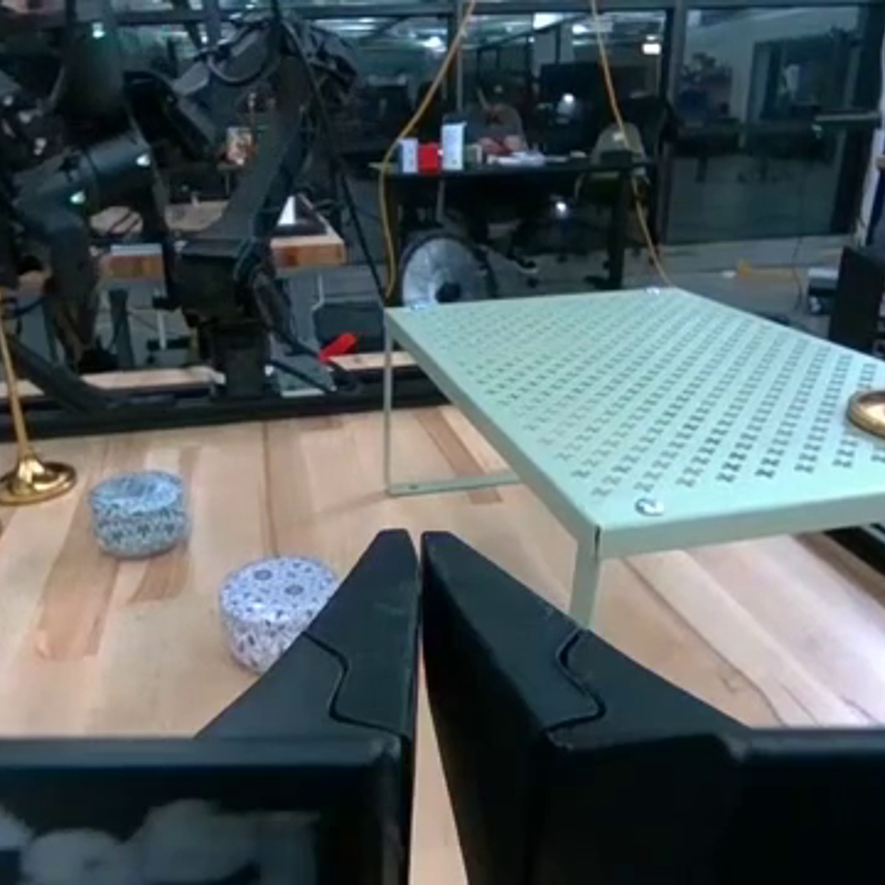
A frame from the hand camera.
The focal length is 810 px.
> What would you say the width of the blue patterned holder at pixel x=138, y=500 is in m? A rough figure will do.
0.06
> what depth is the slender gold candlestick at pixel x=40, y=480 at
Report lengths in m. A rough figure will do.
0.62
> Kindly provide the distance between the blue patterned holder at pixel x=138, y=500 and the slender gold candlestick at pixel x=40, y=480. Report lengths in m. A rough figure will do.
0.16
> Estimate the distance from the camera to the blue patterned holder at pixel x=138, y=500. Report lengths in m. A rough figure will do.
0.51
